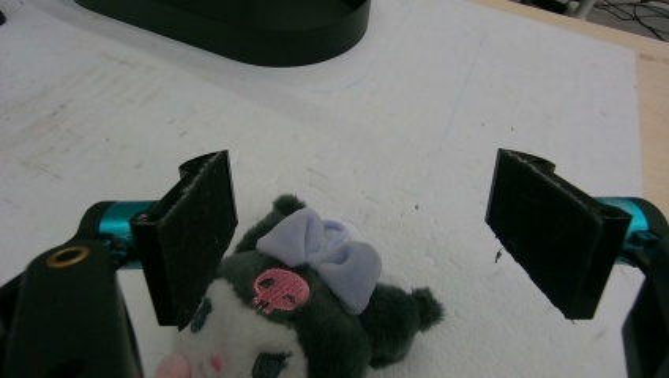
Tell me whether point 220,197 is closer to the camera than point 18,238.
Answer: yes
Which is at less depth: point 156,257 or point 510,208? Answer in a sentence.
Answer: Point 156,257 is closer.
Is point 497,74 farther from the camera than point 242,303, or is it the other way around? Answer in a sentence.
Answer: I think point 497,74.
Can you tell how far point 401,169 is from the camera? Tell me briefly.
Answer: Roughly 8.1 inches.
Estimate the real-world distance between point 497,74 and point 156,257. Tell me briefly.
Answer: Just about 10.9 inches.
